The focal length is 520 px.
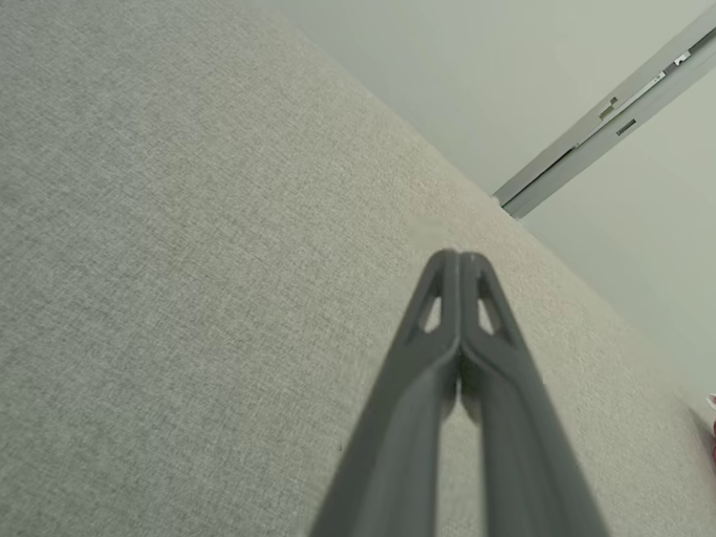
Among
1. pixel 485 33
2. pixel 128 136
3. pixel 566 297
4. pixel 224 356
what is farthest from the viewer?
pixel 485 33

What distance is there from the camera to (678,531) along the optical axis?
0.348m

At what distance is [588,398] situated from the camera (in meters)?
0.373

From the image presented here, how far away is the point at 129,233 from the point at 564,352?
0.316 m

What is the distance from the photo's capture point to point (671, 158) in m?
0.786

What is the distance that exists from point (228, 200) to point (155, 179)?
0.033 m

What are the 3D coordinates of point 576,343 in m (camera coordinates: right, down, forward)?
(0.184, 0.064, 0.415)

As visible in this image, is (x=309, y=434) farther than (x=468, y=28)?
No

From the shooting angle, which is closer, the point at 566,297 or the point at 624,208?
the point at 566,297

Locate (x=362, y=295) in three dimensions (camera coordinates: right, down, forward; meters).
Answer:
(0.003, 0.014, 0.283)

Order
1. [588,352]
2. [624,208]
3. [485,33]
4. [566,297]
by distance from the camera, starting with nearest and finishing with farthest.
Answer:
[588,352]
[566,297]
[485,33]
[624,208]

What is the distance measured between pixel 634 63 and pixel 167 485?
0.826 m

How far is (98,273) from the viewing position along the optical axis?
0.207 meters

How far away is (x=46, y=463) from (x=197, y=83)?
0.699 feet

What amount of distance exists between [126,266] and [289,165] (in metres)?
0.124

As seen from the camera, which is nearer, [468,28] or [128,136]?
[128,136]

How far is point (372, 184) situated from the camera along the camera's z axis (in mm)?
357

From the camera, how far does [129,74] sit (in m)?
0.276

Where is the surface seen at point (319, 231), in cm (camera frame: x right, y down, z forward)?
(-2.1, -2.1, 29.2)

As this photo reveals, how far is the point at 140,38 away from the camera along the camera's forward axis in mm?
300

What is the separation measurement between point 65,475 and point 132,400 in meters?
0.029

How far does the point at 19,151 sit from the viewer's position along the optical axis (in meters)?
0.216

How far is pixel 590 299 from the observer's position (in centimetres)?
52.0
